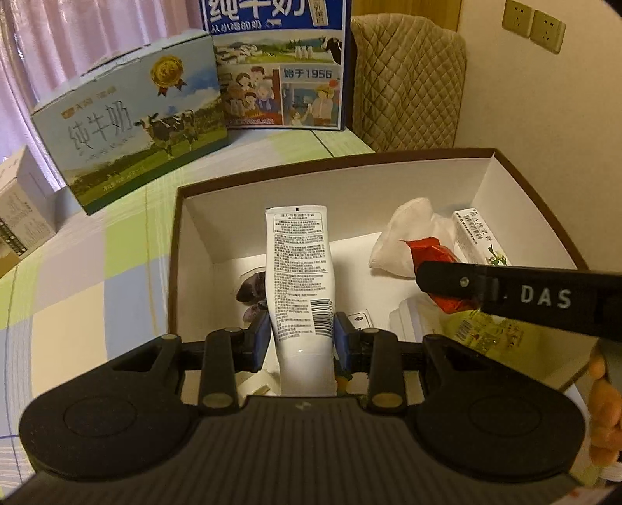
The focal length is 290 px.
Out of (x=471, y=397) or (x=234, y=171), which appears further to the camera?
(x=234, y=171)

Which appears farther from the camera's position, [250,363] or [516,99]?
[516,99]

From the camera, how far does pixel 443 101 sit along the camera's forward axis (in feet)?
2.118

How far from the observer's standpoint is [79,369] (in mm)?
235

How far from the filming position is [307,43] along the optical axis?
0.352m

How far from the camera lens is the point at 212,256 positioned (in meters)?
0.305

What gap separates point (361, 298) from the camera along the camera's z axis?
0.291m

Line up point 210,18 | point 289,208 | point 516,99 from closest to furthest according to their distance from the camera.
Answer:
point 289,208 → point 210,18 → point 516,99

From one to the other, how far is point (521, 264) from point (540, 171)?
1.664 ft

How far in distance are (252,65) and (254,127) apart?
0.119 m

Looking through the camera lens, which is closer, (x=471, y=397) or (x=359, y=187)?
(x=471, y=397)

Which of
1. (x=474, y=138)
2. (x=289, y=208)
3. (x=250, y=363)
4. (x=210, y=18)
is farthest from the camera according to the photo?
(x=474, y=138)

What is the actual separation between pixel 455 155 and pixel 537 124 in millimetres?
522

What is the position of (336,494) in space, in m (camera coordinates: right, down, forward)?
(0.005, 0.041, 0.035)

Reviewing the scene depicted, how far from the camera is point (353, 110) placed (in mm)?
554

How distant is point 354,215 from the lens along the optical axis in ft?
0.996

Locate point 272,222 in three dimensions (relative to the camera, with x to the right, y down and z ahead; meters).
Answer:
(-0.021, -0.017, 0.191)

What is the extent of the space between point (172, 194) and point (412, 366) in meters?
0.397

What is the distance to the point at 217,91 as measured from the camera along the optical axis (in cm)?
37.3

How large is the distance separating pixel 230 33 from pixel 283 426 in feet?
1.554

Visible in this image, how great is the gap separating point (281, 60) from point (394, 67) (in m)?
0.286

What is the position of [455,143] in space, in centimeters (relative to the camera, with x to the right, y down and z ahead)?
(47.5, -32.9, 78.0)

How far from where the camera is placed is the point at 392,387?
0.066 meters
